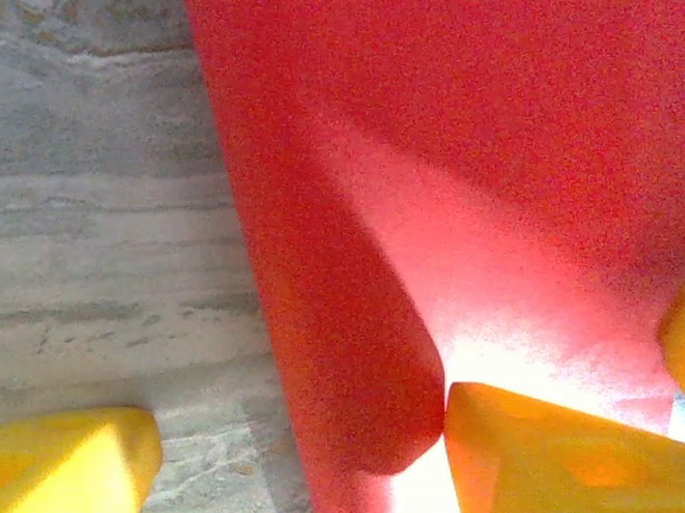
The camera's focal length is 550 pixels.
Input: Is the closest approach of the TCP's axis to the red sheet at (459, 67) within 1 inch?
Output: no
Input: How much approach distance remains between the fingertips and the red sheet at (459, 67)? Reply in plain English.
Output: Along the tool axis, the red sheet at (459, 67) sits beyond the tool tip by 0.4 inches.
